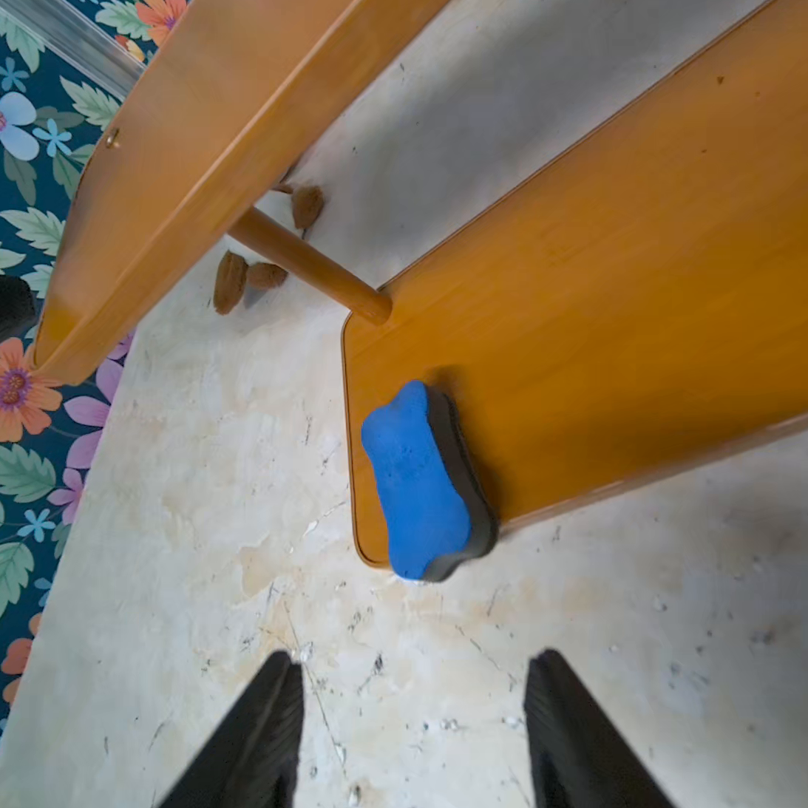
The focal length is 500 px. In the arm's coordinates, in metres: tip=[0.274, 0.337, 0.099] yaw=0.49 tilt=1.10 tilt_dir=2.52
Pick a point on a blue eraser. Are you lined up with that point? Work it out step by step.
Blue eraser: at (442, 523)
Where the gripper would land if it went straight down: (587, 672)
Error right in the image ≈ -0.030 m
Error up in the image ≈ 0.041 m
Image right, in the arm's axes = (cos(yaw), sin(yaw)) = (cos(0.49), sin(0.49)) = (0.882, 0.471)
Image up, in the arm's axes = (-sin(yaw), cos(yaw)) = (-0.471, 0.882)
Move = error right · image right + error up · image up = -0.030 · (0.882, 0.471) + 0.041 · (-0.471, 0.882) = (-0.046, 0.022) m
New position = tip + move = (0.274, 0.337) + (-0.046, 0.022) = (0.228, 0.359) m
Distance to move = √((-0.046)² + 0.022²) = 0.051 m
Lined up (within 0.02 m)? 0.051 ≥ 0.02, so no
